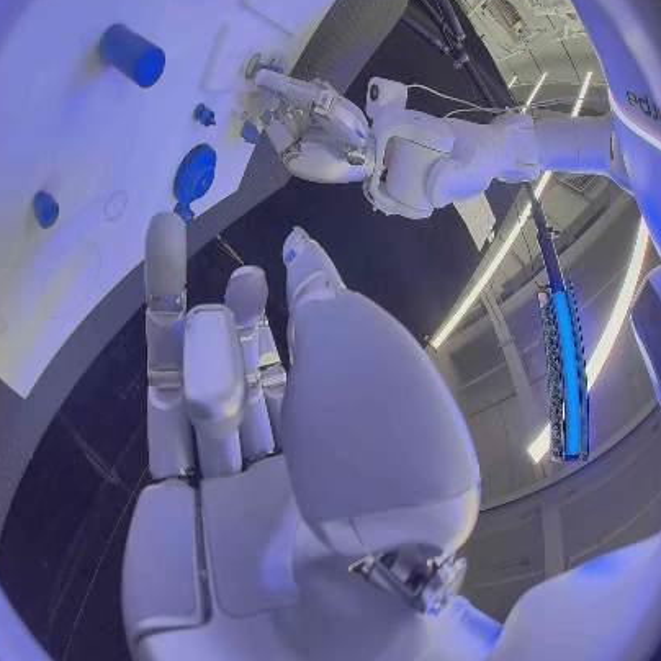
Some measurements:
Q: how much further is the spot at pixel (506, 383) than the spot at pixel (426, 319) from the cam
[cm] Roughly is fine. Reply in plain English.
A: How much farther the spot at pixel (506, 383) is than the spot at pixel (426, 319) from the camera: 111 centimeters.
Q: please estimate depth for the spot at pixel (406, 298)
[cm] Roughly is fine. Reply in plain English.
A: The spot at pixel (406, 298) appears at a camera distance of 119 centimeters.
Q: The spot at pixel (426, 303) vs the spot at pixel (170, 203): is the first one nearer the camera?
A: Nope
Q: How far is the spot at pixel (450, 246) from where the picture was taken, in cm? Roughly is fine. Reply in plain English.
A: The spot at pixel (450, 246) appears at a camera distance of 108 centimeters.
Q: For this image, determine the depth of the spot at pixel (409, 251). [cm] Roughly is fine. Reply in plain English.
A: The distance from the camera to the spot at pixel (409, 251) comes out to 108 centimeters.
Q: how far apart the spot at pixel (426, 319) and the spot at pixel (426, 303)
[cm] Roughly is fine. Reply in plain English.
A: Going straight from the spot at pixel (426, 319) to the spot at pixel (426, 303) covers 9 centimeters.
